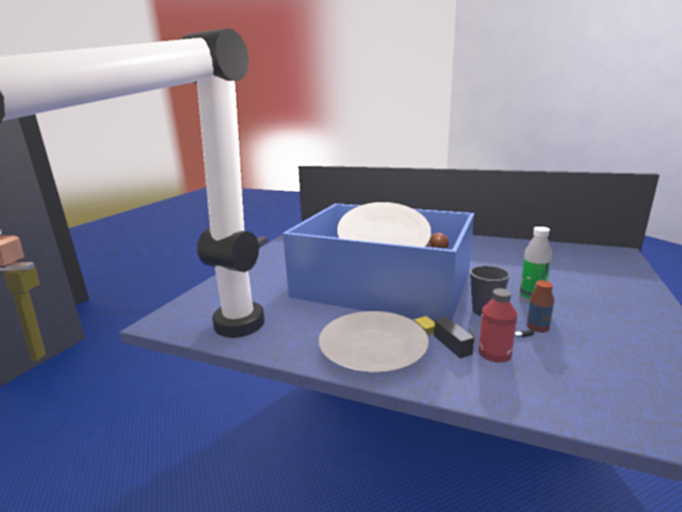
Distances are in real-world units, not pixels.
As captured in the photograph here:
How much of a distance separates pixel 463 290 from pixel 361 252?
30.8 cm

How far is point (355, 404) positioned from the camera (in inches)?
69.72

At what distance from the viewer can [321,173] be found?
155.8cm

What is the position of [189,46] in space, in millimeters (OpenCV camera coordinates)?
(-246, -339, 654)

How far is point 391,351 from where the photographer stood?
77.9 cm

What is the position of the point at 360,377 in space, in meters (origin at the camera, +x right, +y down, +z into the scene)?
(0.035, 0.214, 0.716)

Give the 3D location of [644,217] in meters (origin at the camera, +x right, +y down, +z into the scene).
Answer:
(0.907, -0.116, 1.208)

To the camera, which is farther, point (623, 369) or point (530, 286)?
point (530, 286)

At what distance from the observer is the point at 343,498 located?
4.447 feet

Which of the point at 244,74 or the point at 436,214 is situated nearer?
the point at 244,74

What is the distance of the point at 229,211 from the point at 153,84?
0.254 meters

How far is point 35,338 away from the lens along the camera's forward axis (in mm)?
501

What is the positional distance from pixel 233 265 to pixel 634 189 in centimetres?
117.0

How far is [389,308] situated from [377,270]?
0.094 metres

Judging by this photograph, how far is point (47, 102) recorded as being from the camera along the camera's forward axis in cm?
48.6

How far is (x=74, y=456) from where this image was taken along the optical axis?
1.565 metres

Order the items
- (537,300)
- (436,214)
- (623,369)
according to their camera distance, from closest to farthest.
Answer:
1. (623,369)
2. (537,300)
3. (436,214)

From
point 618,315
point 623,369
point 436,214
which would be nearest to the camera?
point 623,369

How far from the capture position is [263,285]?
109.4 centimetres

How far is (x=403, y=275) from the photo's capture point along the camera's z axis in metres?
0.868

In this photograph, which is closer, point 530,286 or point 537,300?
point 537,300

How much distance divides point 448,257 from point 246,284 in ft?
1.378

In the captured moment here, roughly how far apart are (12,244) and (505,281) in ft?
2.711
